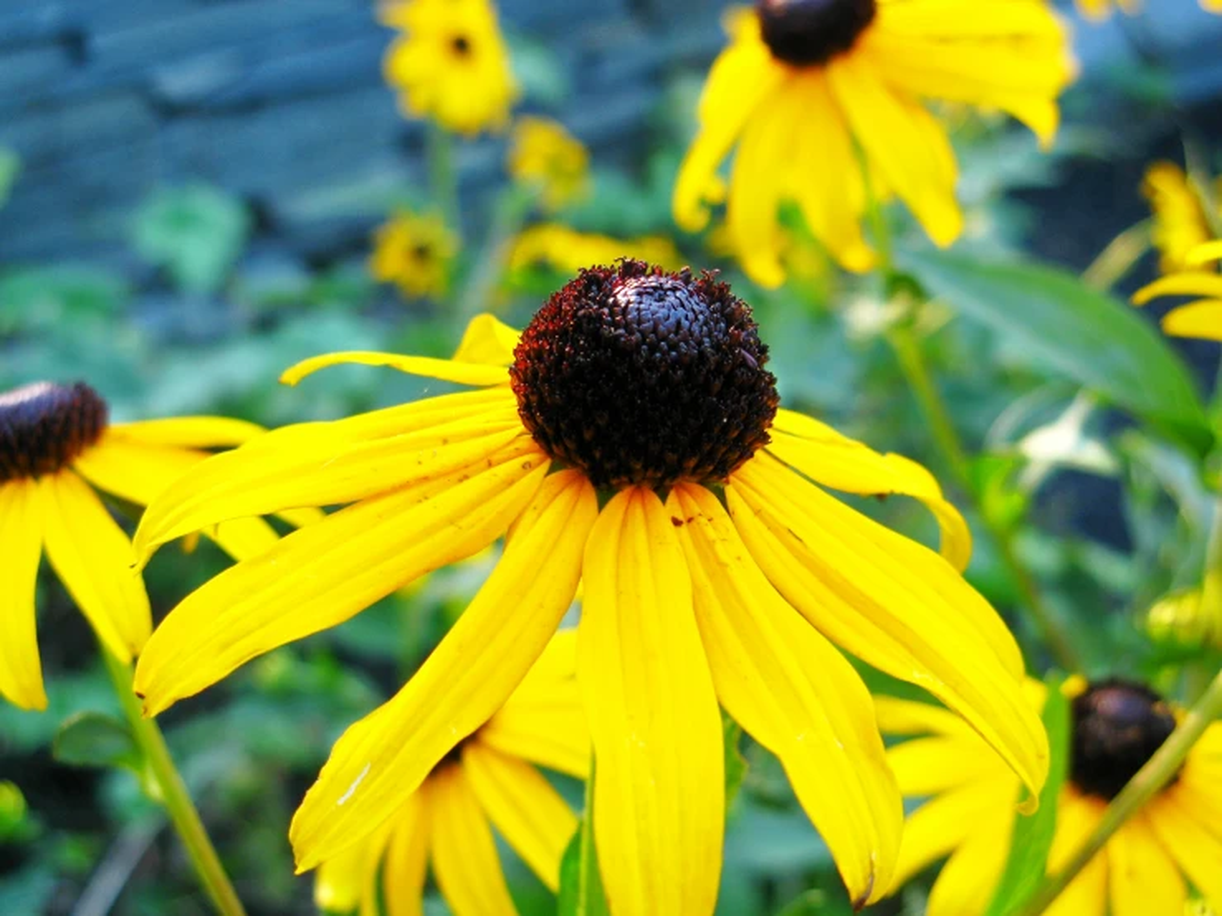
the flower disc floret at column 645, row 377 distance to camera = 5 inches
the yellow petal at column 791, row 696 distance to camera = 4 inches
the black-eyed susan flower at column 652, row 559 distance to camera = 5 inches
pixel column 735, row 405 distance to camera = 5 inches
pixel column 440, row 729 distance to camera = 4 inches
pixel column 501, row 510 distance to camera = 5 inches
